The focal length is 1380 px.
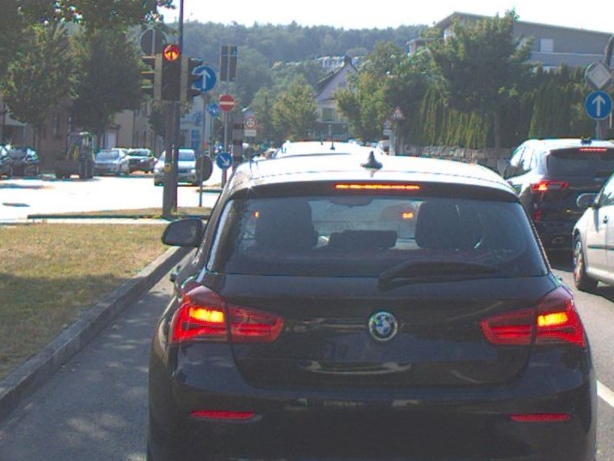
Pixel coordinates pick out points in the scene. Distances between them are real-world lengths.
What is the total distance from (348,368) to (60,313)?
6.73m

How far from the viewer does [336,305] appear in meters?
4.84

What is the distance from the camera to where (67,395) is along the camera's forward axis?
845 centimetres

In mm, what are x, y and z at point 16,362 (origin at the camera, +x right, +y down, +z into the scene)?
(-1852, 803, 8909)

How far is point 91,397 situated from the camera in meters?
8.41

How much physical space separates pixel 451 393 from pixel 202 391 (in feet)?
2.89

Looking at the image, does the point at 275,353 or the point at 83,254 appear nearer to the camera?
the point at 275,353

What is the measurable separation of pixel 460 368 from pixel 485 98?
57.3 meters

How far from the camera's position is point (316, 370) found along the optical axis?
493 centimetres

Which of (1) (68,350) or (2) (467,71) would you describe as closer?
(1) (68,350)

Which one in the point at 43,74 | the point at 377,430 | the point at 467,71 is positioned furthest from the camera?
the point at 43,74

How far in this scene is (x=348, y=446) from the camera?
4862 millimetres

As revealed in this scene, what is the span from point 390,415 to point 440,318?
367 mm

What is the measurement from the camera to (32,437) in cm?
724

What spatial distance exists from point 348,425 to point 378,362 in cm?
24

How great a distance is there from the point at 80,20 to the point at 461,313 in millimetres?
13558

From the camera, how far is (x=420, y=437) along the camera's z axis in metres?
4.94

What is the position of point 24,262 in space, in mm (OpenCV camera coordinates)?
(-3360, 358, 16522)

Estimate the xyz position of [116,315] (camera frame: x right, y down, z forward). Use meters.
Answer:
(-1.65, 0.70, 12.03)

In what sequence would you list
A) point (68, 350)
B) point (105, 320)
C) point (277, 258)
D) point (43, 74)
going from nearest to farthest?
point (277, 258) < point (68, 350) < point (105, 320) < point (43, 74)

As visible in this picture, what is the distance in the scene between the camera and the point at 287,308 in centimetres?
478

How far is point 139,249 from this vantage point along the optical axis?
1898 centimetres

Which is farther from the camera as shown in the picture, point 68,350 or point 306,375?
point 68,350
